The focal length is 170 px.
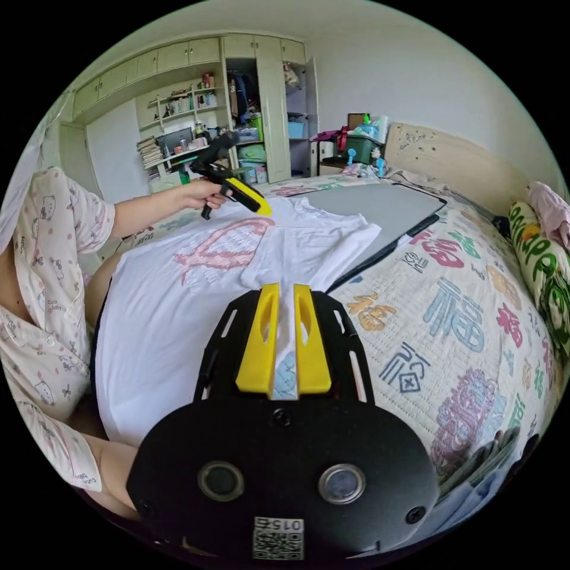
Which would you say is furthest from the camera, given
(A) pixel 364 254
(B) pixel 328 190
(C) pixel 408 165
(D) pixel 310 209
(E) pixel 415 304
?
(C) pixel 408 165

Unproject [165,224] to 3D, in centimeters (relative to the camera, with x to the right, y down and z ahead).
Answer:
(-72.2, -39.9, 81.3)

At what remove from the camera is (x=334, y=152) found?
2051 millimetres

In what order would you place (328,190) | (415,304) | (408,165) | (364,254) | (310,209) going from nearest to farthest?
(415,304)
(364,254)
(310,209)
(328,190)
(408,165)

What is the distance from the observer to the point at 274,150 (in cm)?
253.9

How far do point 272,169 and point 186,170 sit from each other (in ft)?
5.45

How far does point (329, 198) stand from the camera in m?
0.77

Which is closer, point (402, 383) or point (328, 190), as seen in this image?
point (402, 383)

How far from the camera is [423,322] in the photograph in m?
0.27

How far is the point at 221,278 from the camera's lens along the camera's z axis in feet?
1.23

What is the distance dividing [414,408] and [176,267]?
63.5 cm

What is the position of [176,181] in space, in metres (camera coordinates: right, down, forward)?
(-1.879, -1.861, 2.167)

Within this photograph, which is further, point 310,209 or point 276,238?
point 310,209

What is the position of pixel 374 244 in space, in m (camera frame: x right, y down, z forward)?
(0.253, -0.133, 0.432)

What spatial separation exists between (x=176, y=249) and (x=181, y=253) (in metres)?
0.05

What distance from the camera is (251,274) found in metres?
0.37

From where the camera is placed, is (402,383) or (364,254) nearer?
(402,383)

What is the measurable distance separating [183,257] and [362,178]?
167.4 cm

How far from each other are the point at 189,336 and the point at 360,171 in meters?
2.09

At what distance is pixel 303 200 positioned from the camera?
70.2cm

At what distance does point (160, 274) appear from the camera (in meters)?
0.43

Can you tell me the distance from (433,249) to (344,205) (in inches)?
16.25

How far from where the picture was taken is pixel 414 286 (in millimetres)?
334
